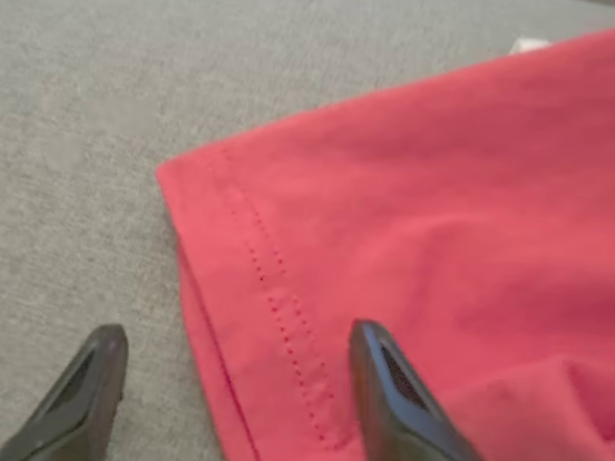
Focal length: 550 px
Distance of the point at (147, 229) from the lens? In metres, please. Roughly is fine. ~0.13 m
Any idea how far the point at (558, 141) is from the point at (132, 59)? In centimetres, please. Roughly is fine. ~12 cm
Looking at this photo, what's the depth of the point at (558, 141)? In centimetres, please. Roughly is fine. ~13 cm
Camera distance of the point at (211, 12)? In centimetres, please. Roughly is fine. ~20 cm
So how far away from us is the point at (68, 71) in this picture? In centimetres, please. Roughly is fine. ~16 cm
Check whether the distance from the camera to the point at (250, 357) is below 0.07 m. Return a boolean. false
